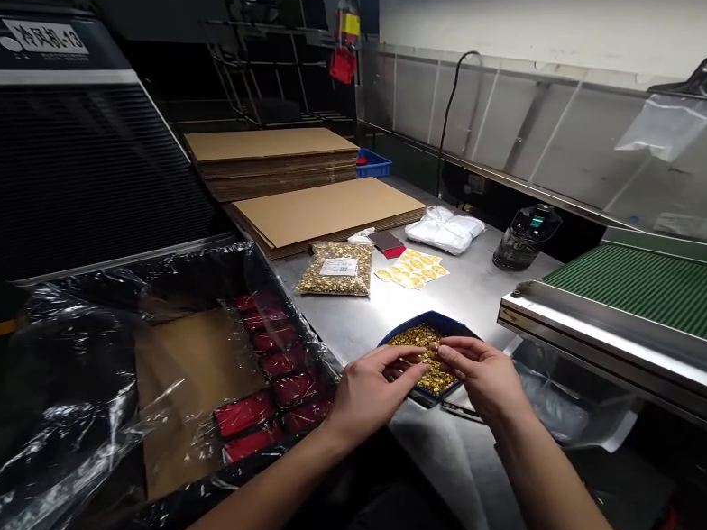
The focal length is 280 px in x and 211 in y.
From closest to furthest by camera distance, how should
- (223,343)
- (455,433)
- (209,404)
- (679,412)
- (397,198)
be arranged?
(679,412)
(455,433)
(209,404)
(223,343)
(397,198)

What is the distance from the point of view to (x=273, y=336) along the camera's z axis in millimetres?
566

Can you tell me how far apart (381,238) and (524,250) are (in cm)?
39.5

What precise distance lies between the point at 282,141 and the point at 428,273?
0.799 meters

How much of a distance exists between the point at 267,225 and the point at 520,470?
81.5 centimetres

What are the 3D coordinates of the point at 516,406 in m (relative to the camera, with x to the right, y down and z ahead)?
(0.165, 0.193, 0.247)

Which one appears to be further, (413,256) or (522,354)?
(413,256)

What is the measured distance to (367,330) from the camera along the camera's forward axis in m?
0.585

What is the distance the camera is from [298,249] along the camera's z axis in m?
0.798

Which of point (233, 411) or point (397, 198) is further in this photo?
point (397, 198)

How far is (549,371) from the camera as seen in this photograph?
42.4 cm

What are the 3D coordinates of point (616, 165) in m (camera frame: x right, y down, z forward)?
(0.556, -0.285, 0.519)

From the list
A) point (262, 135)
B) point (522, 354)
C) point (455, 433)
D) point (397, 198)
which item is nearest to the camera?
point (455, 433)

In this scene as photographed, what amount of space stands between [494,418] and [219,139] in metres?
1.272

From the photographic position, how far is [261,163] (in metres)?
0.975

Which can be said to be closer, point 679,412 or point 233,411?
point 679,412

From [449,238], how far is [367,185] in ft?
1.517

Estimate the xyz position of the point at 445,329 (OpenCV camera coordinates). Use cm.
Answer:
(17.2, 16.0, 49.3)

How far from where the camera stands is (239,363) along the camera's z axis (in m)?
0.628

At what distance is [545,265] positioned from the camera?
27.87 inches

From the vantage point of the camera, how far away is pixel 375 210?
88.7 cm

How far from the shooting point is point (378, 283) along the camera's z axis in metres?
0.698

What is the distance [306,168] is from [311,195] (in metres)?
0.128
